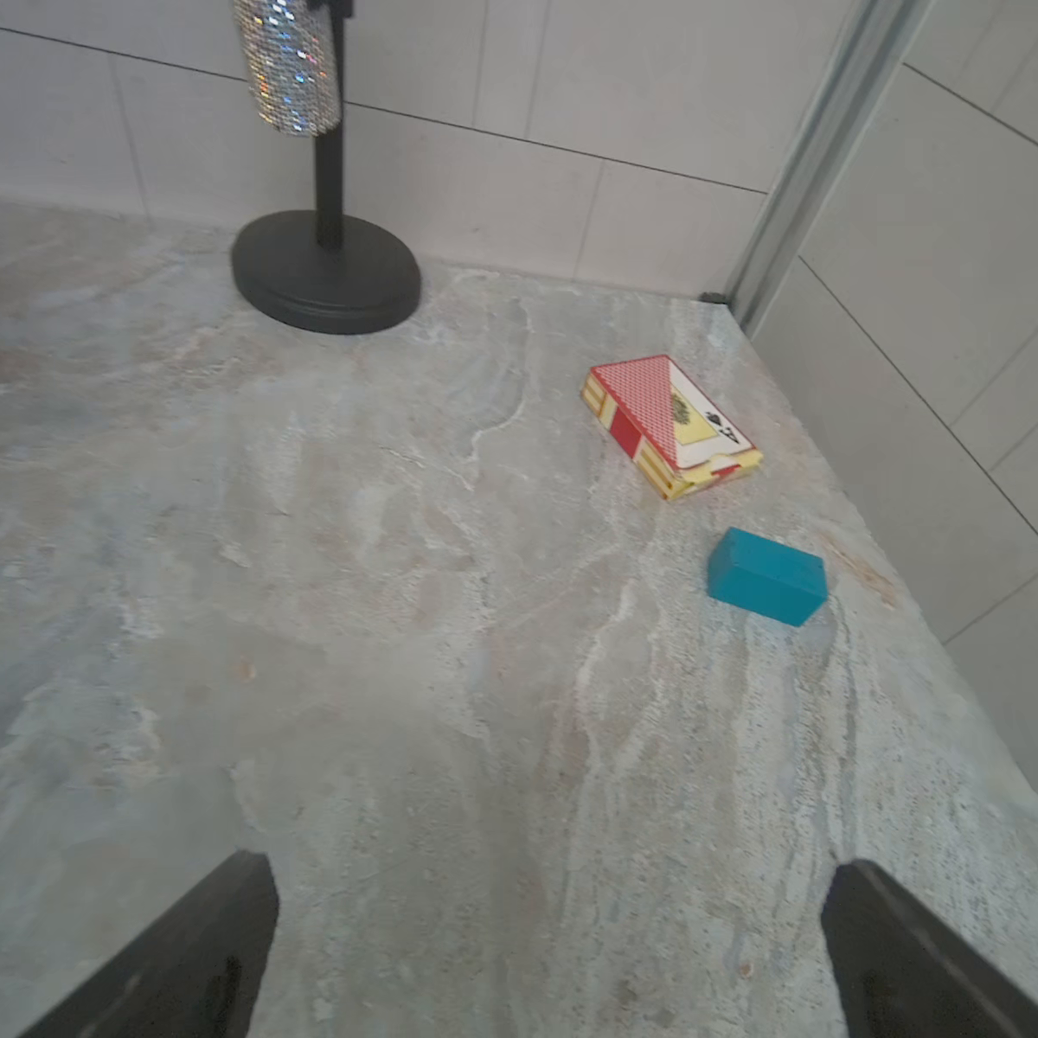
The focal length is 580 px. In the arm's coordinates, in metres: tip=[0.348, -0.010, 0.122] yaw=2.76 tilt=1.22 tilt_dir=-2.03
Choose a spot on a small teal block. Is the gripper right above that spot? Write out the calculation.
Small teal block: at (765, 578)
Spot straight below the gripper: (483, 979)
Error right in the image: about 0.124 m
Error up in the image: about 0.154 m
Image right, in the arm's axes = (cos(yaw), sin(yaw)) = (cos(2.76), sin(2.76)) = (-0.928, 0.372)
Image up, in the arm's axes = (-sin(yaw), cos(yaw)) = (-0.372, -0.928)
Move = error right * image right + error up * image up = 0.124 * (-0.928, 0.372) + 0.154 * (-0.372, -0.928) = (-0.172, -0.097) m
Goal = tip + move = (0.348, -0.010) + (-0.172, -0.097) = (0.176, -0.107) m
Length of the move = sqrt((-0.172)^2 + (-0.097)^2) = 0.197 m
Lined up (within 0.02 m)? 0.197 >= 0.02, so no
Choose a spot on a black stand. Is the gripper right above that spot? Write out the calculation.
Black stand: at (322, 268)
Spot straight below the gripper: (483, 979)
Error right in the image: about -0.139 m
Error up in the image: about 0.343 m
Image right, in the arm's axes = (cos(yaw), sin(yaw)) = (cos(2.76), sin(2.76)) = (-0.928, 0.372)
Image up, in the arm's axes = (-sin(yaw), cos(yaw)) = (-0.372, -0.928)
Move = error right * image right + error up * image up = -0.139 * (-0.928, 0.372) + 0.343 * (-0.372, -0.928) = (0.001, -0.370) m
Goal = tip + move = (0.348, -0.010) + (0.001, -0.370) = (0.349, -0.380) m
Length of the move = sqrt(0.001^2 + (-0.370)^2) = 0.370 m
Lined up (within 0.02 m)? 0.370 >= 0.02, so no
